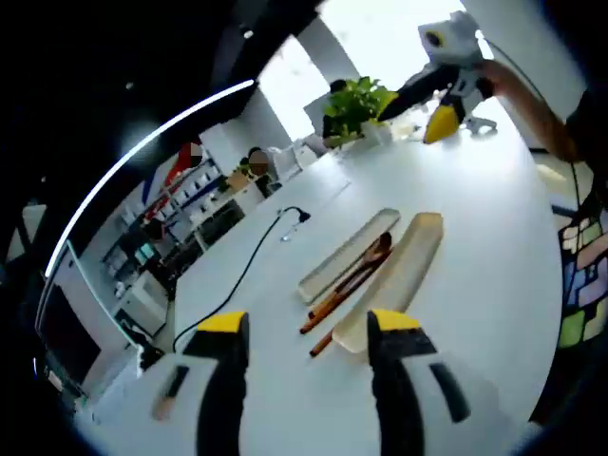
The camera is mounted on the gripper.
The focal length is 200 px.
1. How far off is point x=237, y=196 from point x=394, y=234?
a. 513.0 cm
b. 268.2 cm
b
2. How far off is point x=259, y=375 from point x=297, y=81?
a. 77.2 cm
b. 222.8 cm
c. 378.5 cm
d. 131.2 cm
c
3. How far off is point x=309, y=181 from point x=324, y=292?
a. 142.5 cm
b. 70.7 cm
b
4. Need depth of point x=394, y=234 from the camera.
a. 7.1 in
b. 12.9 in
b
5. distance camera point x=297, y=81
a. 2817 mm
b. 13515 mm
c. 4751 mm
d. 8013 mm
a
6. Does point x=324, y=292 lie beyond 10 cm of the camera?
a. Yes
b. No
a
